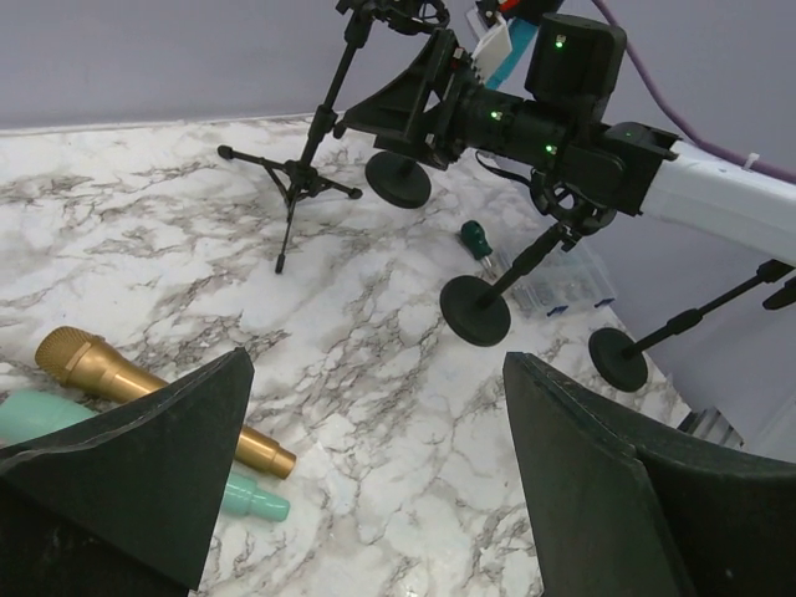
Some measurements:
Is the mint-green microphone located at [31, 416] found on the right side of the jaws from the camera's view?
No.
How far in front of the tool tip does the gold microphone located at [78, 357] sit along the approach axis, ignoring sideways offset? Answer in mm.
138 mm.
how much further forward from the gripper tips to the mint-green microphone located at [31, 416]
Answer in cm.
8.7 cm.
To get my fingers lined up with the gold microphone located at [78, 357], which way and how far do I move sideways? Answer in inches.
Left: 10.1 in.
